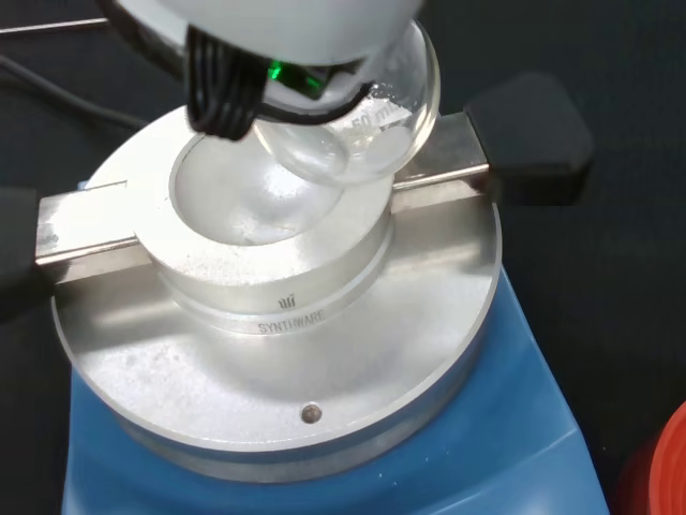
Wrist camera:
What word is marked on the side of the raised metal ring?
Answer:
It is marked with the word SYNTHWARE.
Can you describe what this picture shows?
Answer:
A clear glass flask is held over a round silver metal block with a bowl-shaped hollow and two black-ended side handles, sitting on a blue base against a dark surface.
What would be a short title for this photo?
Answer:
Glass flask above a metal heating block
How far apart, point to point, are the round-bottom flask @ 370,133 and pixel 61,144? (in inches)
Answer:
10.9 inches
